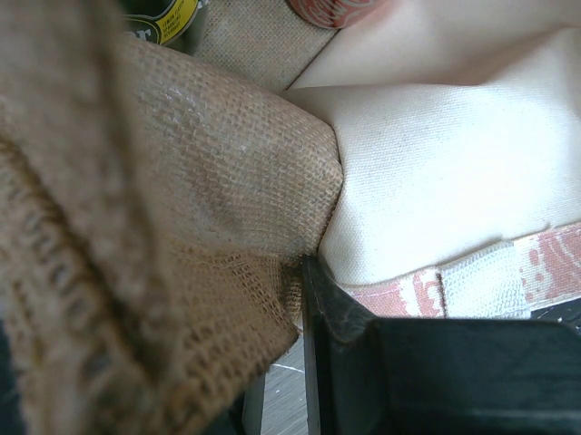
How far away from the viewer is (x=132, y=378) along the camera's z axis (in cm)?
3.1

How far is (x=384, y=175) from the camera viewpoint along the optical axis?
159 mm

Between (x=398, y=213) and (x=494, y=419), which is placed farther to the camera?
(x=398, y=213)

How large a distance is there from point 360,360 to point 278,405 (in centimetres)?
30.6

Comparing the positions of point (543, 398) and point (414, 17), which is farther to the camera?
point (414, 17)

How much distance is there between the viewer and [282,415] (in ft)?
1.029

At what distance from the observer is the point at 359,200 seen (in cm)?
15.4

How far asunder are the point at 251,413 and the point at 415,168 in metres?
0.130

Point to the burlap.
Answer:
[209, 189]

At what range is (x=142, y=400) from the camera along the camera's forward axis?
0.098 ft

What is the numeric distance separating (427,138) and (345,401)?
0.473 feet

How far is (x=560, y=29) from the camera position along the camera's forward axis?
0.637ft

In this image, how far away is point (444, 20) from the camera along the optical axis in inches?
8.09

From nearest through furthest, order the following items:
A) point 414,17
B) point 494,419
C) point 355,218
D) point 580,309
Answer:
point 494,419 < point 355,218 < point 414,17 < point 580,309

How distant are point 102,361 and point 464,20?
0.246 metres

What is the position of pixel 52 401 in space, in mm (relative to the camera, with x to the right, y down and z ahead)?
(-20, 15, 30)

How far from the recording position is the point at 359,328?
0.242 feet

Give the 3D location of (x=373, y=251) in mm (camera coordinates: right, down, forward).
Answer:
(37, 14, 158)
